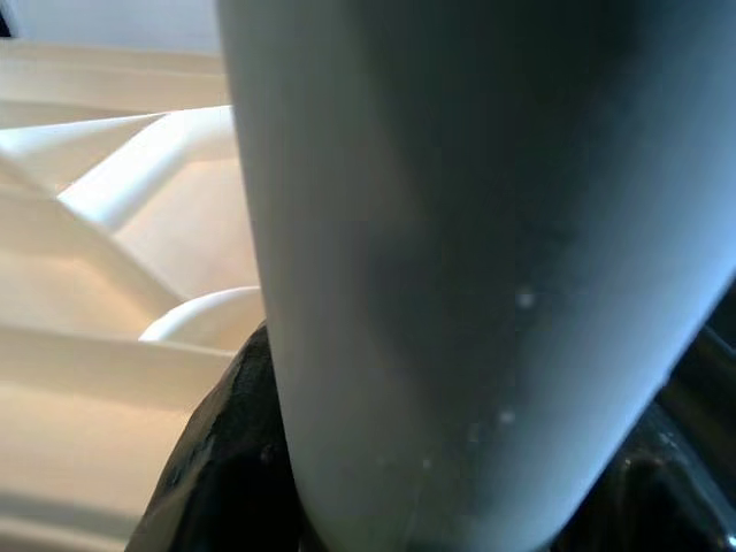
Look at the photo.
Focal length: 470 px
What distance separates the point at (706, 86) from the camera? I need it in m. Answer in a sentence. The camera sees the point at (706, 86) at a depth of 0.041 m.
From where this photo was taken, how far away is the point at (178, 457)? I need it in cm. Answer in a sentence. Looking through the camera, the point at (178, 457) is about 6.0 cm away.
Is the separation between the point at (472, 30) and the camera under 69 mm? Yes
